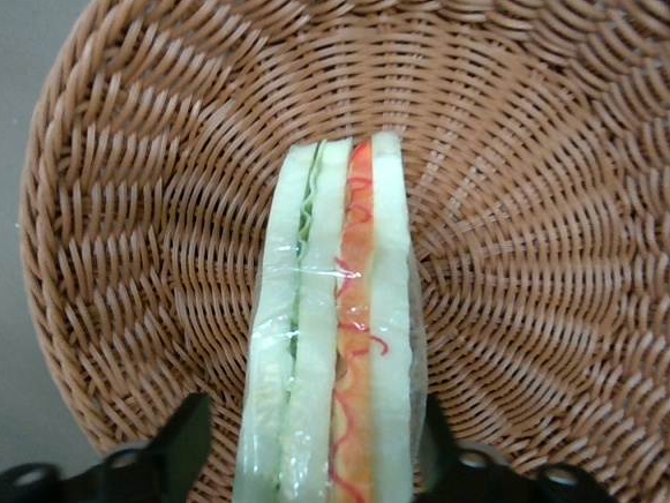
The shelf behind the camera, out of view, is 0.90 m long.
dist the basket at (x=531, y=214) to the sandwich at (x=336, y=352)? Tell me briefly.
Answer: Around 11 centimetres, point to point.
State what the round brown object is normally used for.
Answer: It is normally used for holding or serving things such as food.
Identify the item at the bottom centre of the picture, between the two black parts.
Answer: It is a sandwich in clear plastic wrapping.
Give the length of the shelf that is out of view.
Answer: 0.90 m
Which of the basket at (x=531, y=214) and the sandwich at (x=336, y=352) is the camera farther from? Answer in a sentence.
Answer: The basket, it's more distant.
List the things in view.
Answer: sandwich, wicker basket, black gripper fingers, grey surface
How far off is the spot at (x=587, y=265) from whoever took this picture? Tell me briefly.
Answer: Maybe 19 centimetres.
